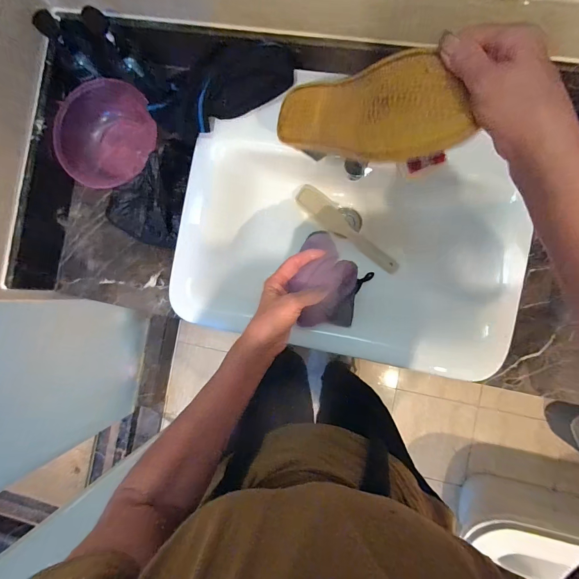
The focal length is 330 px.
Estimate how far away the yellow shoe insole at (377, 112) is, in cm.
32.7
